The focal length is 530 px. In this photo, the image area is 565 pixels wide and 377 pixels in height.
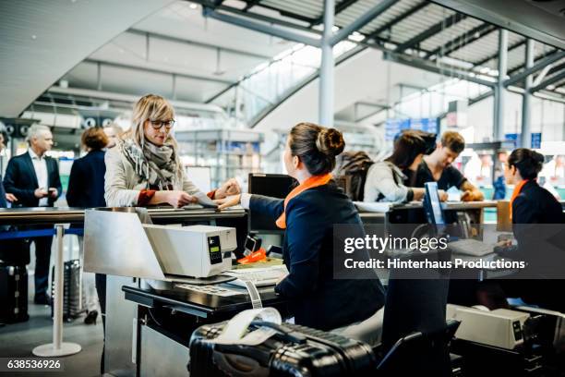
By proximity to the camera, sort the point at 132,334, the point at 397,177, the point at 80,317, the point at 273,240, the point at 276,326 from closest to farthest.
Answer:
the point at 276,326, the point at 132,334, the point at 273,240, the point at 397,177, the point at 80,317

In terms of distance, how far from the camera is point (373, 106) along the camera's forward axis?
2066cm

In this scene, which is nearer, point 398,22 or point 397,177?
point 397,177

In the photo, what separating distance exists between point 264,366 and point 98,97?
13853 mm

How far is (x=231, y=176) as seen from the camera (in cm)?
1250

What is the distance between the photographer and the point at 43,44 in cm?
755

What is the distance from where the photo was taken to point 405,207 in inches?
141

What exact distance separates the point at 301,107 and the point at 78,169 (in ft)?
44.6

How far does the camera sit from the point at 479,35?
14375mm

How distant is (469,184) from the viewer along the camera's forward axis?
15.2ft

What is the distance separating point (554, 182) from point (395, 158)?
6.27ft

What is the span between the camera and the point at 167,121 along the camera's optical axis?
2.58 m

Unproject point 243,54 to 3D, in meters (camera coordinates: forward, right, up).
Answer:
(16.19, -1.20, 4.09)

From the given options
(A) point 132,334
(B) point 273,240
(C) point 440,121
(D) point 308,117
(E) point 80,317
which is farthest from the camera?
(D) point 308,117

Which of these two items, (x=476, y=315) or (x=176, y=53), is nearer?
(x=476, y=315)

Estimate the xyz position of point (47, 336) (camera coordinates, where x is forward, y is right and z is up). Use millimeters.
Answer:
(4098, -1822, -1149)

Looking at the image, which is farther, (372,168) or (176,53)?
(176,53)

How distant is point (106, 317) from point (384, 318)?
1281 mm

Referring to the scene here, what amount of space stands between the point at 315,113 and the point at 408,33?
480cm

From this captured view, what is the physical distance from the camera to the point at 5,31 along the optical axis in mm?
6891

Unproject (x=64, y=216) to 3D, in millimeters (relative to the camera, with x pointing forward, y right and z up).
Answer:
(2383, -984, -127)

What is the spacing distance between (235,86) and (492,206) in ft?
46.1

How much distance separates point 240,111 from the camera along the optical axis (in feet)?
58.9
